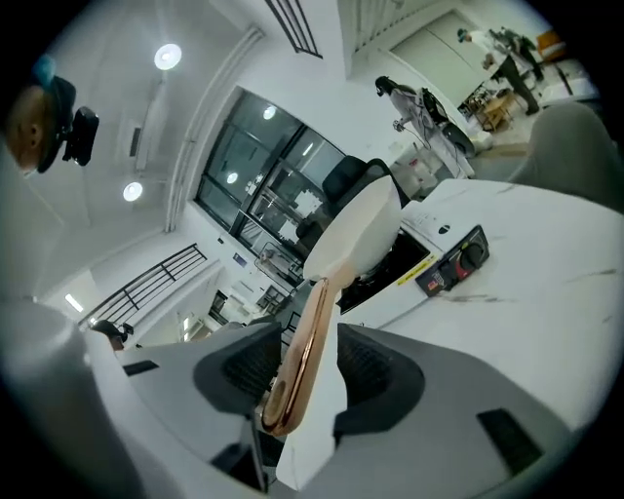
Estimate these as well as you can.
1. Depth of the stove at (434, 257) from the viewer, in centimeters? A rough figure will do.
19cm
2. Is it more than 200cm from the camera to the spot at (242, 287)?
yep
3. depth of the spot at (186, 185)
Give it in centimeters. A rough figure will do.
330cm
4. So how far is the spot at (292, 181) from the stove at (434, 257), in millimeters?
3278mm
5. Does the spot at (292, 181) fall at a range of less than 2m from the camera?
nope
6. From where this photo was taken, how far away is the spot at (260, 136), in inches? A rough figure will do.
108in
